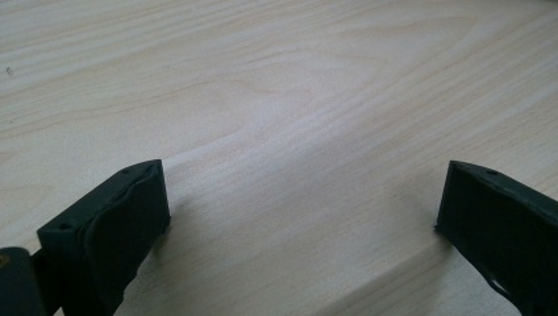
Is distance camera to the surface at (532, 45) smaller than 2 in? no
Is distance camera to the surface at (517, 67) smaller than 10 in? yes
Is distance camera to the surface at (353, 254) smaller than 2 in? no
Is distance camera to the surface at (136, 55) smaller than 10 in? yes
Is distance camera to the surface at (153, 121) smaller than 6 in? yes
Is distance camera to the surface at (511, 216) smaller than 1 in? no
